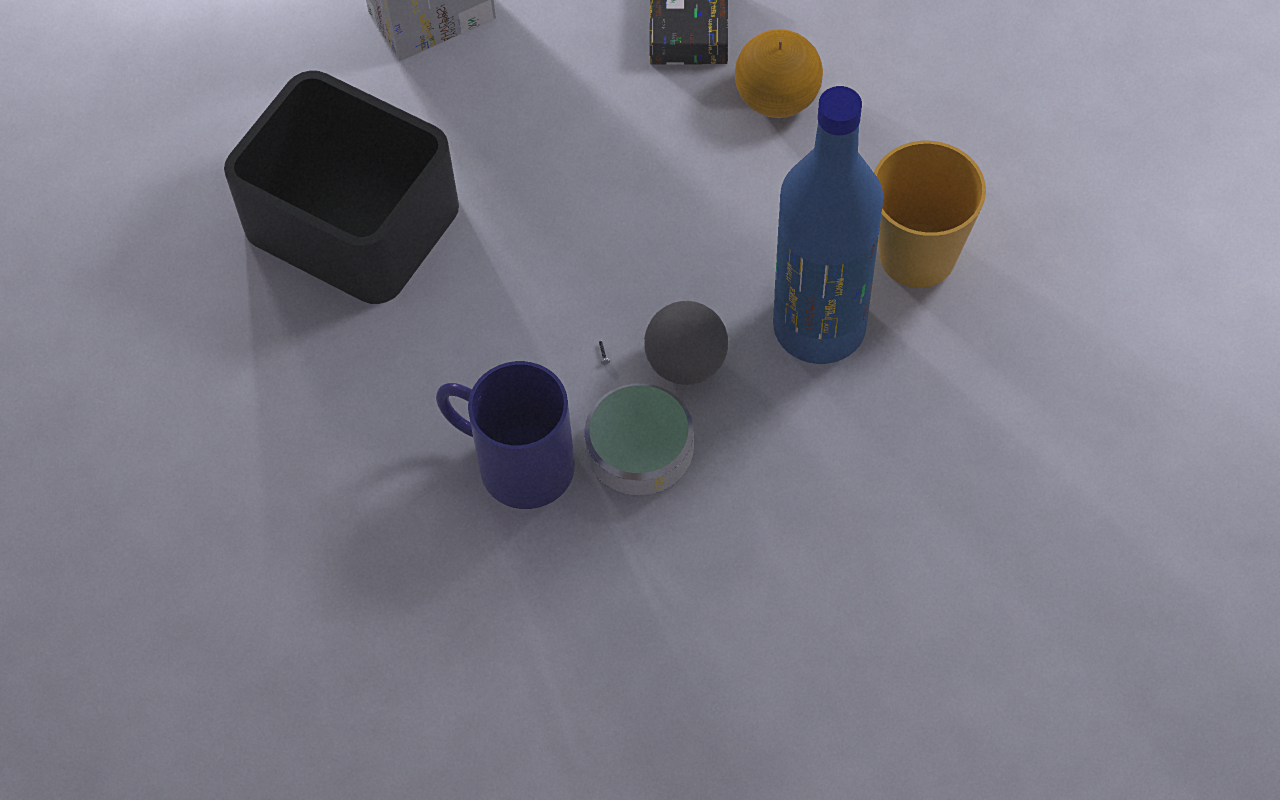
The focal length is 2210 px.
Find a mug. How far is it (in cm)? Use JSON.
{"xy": [517, 419], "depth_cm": 174.0}
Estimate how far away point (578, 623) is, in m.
1.674
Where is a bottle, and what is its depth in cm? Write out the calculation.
Pixel: (827, 239)
Opposite edges: (779, 221), (879, 228)
Size in pixels = √((879 - 779)² + (228 - 221)²) = 100 px
Physical size ≈ 7.4 cm
Distance = focal length × physical size / size in pixels = 2210 × 7.4 / 100 = 163.5 cm
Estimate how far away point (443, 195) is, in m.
1.806
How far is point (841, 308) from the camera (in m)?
1.702
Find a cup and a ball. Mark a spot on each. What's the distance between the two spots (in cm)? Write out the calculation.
Cup: at (926, 203), depth ≈ 181.1 cm
Ball: at (686, 342), depth ≈ 171.6 cm
Offset across the image ≈ 23.0 cm
Depth offset = 181.1 - 171.6 = 9.5 cm
Straight-line distance = √(offset across the image² + depth offset²) = √(23.0² + 9.5²) = 24.9 cm
